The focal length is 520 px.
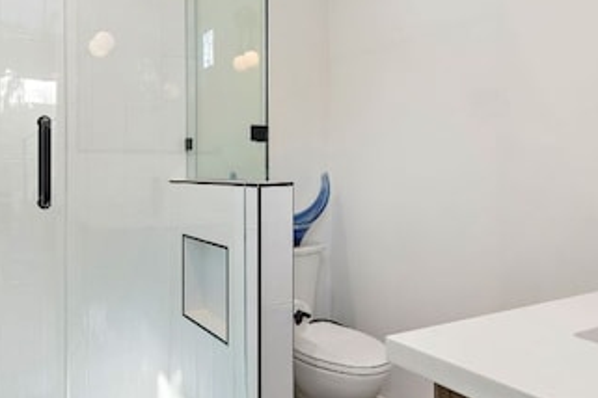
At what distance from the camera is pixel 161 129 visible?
2010 mm

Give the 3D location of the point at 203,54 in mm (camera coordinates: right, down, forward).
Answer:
(-382, -575, 2026)

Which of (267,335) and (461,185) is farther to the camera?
(461,185)

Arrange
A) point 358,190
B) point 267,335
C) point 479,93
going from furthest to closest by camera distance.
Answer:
1. point 358,190
2. point 479,93
3. point 267,335

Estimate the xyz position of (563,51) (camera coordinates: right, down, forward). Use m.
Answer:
(0.79, -0.45, 1.63)

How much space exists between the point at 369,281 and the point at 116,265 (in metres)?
1.07

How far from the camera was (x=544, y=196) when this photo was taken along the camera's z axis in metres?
1.70

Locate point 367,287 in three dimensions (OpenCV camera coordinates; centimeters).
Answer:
(29, 38, 234)

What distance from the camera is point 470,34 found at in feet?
6.15

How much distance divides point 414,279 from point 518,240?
471 millimetres

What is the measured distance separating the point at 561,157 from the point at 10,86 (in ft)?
5.92

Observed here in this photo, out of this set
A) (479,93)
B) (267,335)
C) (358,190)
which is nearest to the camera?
(267,335)

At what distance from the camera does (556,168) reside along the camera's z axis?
1.67 meters

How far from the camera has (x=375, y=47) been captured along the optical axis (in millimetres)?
2251

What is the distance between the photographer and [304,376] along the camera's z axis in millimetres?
1843

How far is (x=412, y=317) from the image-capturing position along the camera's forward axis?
213cm

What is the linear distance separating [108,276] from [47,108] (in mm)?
647

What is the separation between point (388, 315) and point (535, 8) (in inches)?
50.2

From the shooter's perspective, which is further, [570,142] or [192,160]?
[192,160]

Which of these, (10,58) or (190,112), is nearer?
(10,58)

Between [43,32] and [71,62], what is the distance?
0.14m

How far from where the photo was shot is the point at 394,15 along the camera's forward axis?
215 centimetres

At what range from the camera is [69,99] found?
1.81m
